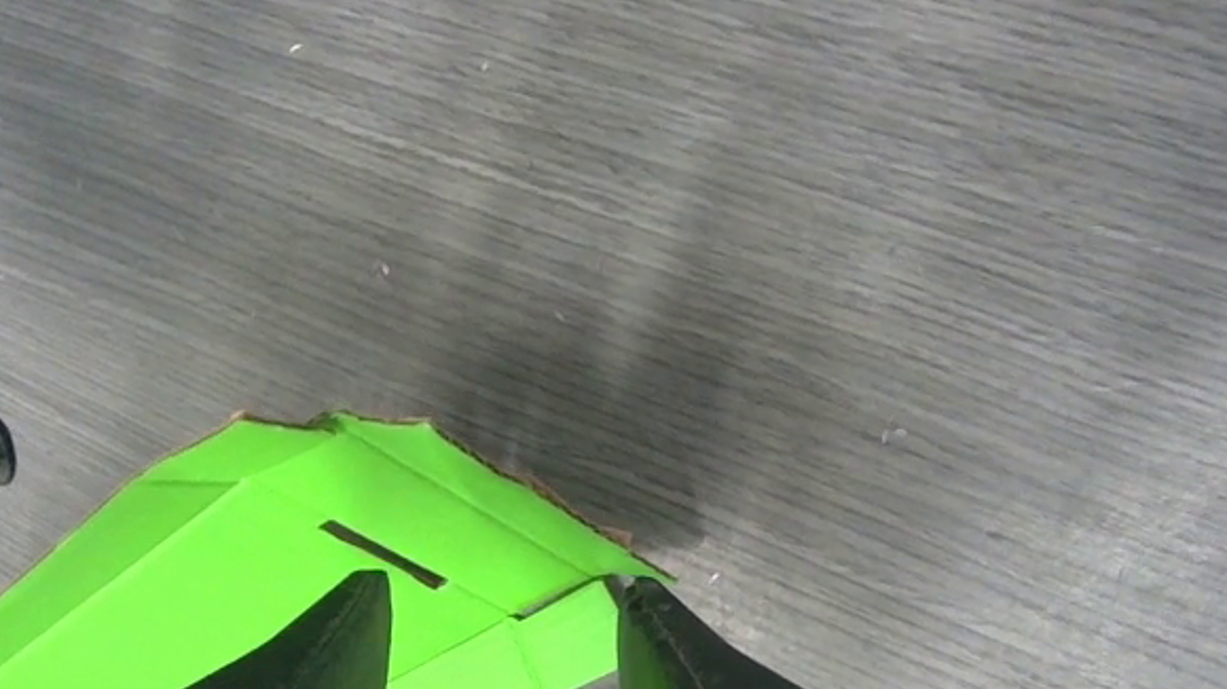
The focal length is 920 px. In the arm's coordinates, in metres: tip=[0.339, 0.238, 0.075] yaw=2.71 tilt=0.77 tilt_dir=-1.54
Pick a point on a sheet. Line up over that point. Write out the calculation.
Sheet: pixel (244, 527)
Spot straight below the gripper: (589, 530)
Error right in the picture: about -0.061 m
Error up in the picture: about 0.003 m
Picture right, in the arm's axes = (cos(yaw), sin(yaw)) = (cos(2.71), sin(2.71)) = (-0.908, 0.418)
Picture up, in the arm's axes = (-sin(yaw), cos(yaw)) = (-0.418, -0.908)
Move = error right * picture right + error up * picture up = -0.061 * (-0.908, 0.418) + 0.003 * (-0.418, -0.908) = (0.054, -0.028) m
Target = tip + move = (0.339, 0.238) + (0.054, -0.028) = (0.393, 0.210) m
Distance to move = sqrt(0.054^2 + (-0.028)^2) = 0.061 m
Lined up to begin with (within 0.02 m)? 0.061 >= 0.02, so no
